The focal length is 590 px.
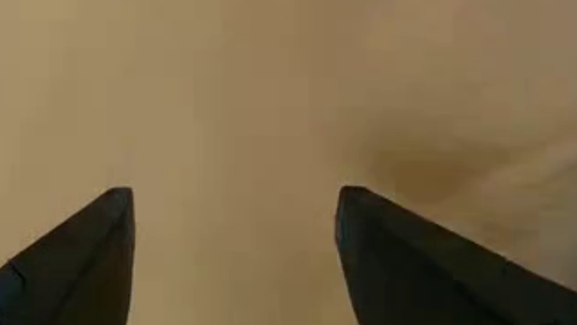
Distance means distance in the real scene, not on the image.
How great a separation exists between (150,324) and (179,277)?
15mm

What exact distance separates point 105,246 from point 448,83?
0.273 ft

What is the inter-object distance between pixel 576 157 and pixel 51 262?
0.10m

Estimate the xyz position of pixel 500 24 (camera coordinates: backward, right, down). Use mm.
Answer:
(-128, 43, -29)

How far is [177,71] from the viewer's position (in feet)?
0.49

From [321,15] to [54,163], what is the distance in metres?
0.08

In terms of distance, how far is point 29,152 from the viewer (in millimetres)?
162

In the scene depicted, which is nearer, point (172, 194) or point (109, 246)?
point (109, 246)

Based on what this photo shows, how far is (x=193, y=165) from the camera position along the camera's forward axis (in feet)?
0.47

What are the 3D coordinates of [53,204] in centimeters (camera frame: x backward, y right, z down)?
(-15.7, -6.6, 1.2)

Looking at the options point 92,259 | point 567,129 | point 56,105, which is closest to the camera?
point 92,259

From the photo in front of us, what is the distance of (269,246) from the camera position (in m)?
0.14

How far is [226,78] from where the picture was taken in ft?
0.47

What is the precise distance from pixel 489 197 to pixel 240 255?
0.06 meters

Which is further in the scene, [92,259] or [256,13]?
[256,13]

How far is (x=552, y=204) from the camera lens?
123 millimetres

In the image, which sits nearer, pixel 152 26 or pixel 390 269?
pixel 390 269

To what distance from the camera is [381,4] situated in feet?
0.44

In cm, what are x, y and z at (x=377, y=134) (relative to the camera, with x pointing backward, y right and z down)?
(-13.3, 1.9, -0.6)

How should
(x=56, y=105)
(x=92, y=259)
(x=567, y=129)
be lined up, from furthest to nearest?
1. (x=56, y=105)
2. (x=567, y=129)
3. (x=92, y=259)

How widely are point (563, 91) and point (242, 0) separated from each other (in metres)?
0.07

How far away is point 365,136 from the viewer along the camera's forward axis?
0.13m

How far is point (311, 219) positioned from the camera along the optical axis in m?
0.14
